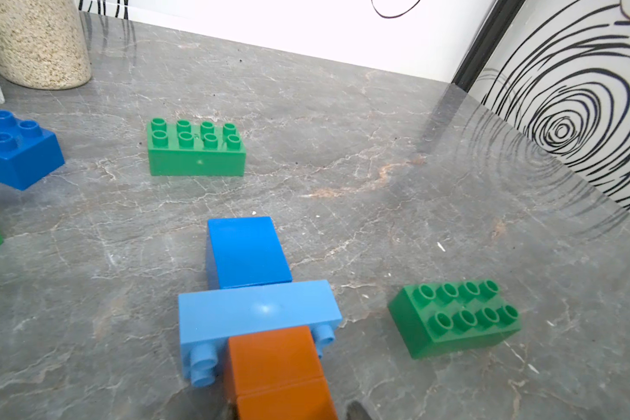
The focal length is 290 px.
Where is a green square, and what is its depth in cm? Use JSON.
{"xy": [449, 317], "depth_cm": 14.5}
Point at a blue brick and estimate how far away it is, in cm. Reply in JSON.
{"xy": [12, 151], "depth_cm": 15.2}
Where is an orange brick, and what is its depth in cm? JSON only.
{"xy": [272, 358], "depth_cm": 10.1}
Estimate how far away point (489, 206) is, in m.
0.281
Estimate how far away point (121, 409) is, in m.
0.109
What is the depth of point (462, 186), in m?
0.295
